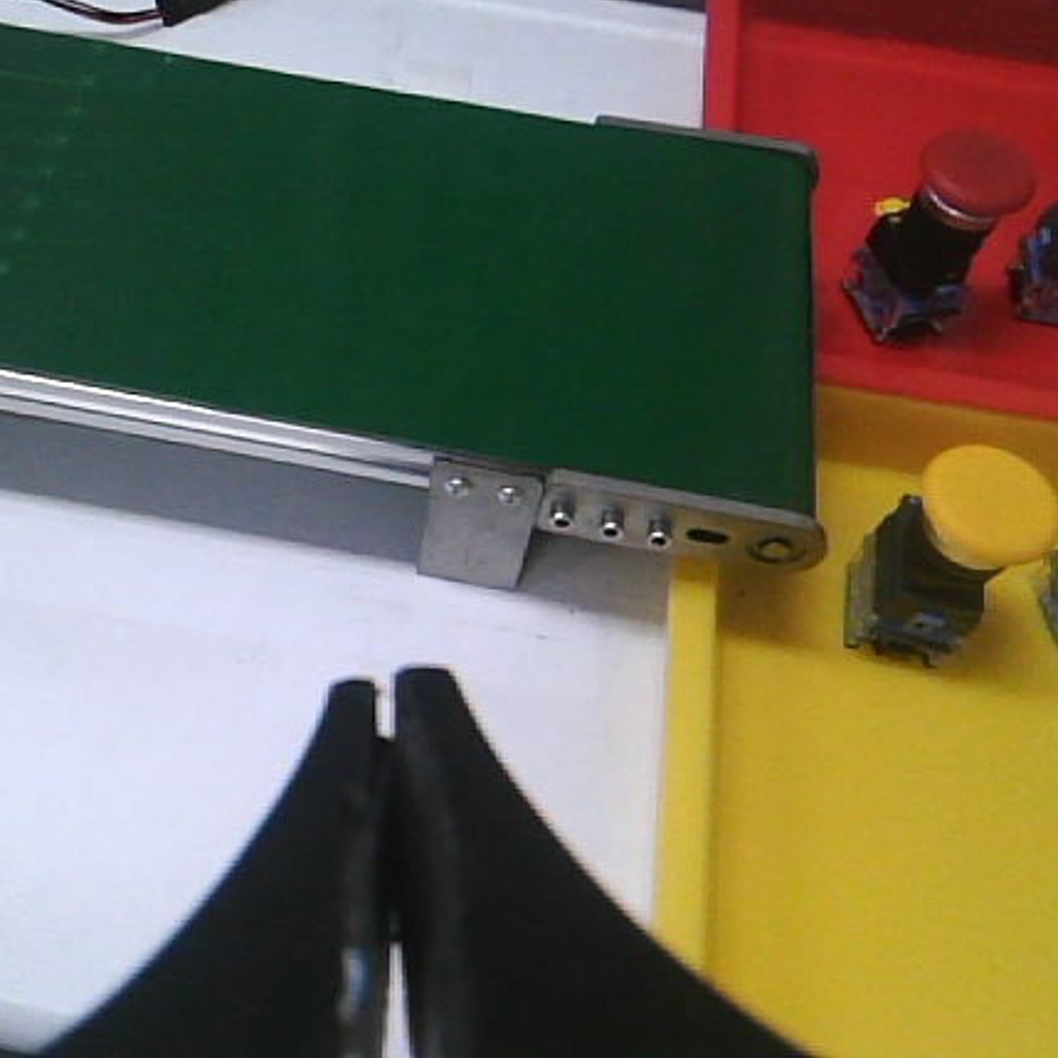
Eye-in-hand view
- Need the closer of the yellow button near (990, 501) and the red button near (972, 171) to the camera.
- Looks like the yellow button.
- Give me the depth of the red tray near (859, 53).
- 0.564 m.
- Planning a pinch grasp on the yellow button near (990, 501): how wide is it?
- That'd be about 0.035 m.
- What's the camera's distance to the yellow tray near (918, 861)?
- Maybe 0.355 m.
